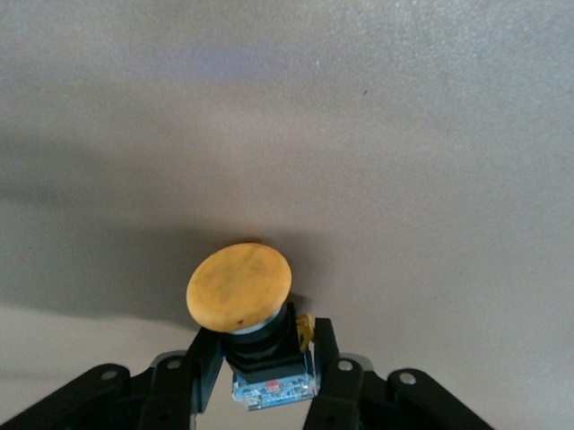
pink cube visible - no
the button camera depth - 4.6 in
